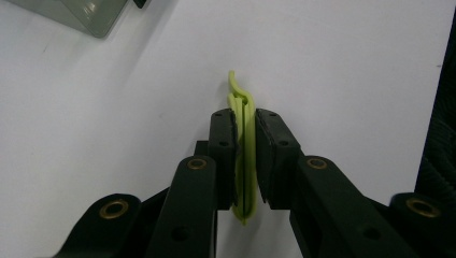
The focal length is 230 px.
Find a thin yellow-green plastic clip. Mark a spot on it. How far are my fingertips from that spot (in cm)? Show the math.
Where the fingertips would meet: at (248, 133), depth ≈ 11.2 cm
Thin yellow-green plastic clip: at (244, 145), depth ≈ 9.1 cm
Forward = object depth - fingertip depth = 9.1 - 11.2 = -2.1 cm
Right of the fingertips ≈ -0.3 cm
Down from the fingertips ≈ 0.4 cm
Distance = √(forward² + right² + down²) = √((-2.1)² + (-0.3)² + 0.4²) = 2.2 cm
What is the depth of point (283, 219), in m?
0.10
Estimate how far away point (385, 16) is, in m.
0.13
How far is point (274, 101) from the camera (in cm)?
11.5
